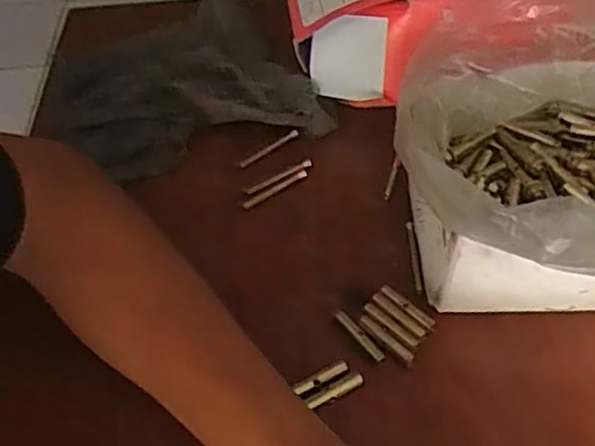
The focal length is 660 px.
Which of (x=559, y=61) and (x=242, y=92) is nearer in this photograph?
(x=559, y=61)

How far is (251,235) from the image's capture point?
16.11 inches

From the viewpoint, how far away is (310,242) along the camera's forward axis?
15.91 inches

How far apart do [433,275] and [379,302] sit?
0.03m

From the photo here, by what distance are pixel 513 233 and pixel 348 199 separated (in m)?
0.15

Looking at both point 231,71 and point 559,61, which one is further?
point 231,71

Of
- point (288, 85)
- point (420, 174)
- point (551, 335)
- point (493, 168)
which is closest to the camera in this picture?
point (420, 174)

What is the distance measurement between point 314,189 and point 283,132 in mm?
48

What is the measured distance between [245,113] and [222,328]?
173 mm

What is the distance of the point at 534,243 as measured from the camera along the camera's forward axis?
287 millimetres

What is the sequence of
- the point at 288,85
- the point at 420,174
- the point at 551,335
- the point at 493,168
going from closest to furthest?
1. the point at 420,174
2. the point at 551,335
3. the point at 493,168
4. the point at 288,85

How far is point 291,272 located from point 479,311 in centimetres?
10.9

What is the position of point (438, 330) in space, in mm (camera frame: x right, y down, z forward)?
(77, 58, 358)

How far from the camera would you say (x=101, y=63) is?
0.49m

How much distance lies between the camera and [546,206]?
286 mm

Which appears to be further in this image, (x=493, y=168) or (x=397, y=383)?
(x=493, y=168)

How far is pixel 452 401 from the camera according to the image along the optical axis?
34.0 cm

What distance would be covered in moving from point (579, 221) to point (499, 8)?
176mm

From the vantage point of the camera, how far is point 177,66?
46.4 cm

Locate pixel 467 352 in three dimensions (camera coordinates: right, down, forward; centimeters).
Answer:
(9.1, 6.9, 35.3)

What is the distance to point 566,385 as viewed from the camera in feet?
1.13

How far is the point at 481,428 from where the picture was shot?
0.33m

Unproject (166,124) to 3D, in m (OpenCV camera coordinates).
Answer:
(-0.088, -0.066, 0.449)
